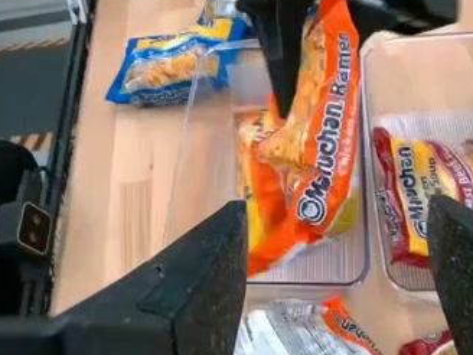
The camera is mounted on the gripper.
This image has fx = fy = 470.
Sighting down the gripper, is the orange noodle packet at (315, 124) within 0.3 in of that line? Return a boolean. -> false
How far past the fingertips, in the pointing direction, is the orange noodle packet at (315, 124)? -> 13 cm
